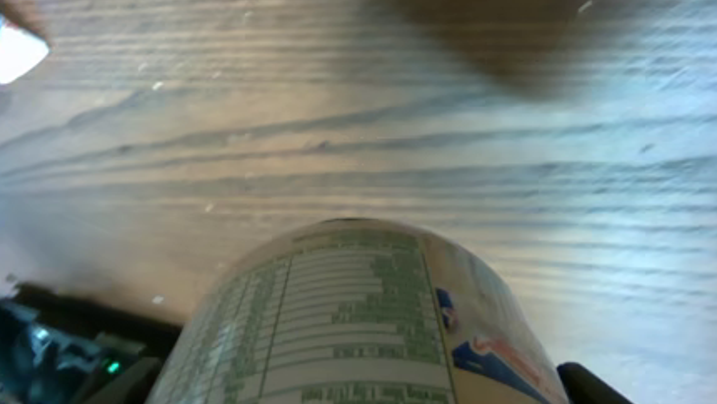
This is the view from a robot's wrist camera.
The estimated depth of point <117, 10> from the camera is 15 cm.
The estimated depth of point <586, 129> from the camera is 12 cm.
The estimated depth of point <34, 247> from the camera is 36 cm.
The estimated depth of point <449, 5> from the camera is 11 cm.
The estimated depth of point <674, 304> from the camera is 15 cm.
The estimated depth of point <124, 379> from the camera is 9 cm.
